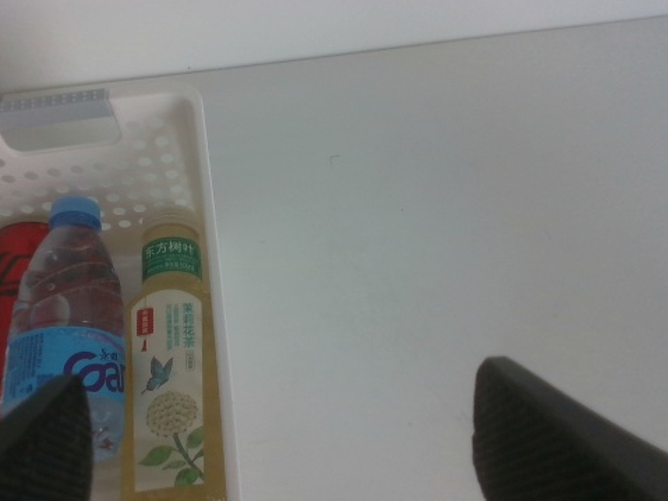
1. Sideways adjustment for the tea bottle at x=172, y=376 in inches?
It's 2.2 inches to the left.
2. depth from camera for the tea bottle at x=172, y=376
In inches, please.
It's roughly 13.7 inches from the lens.
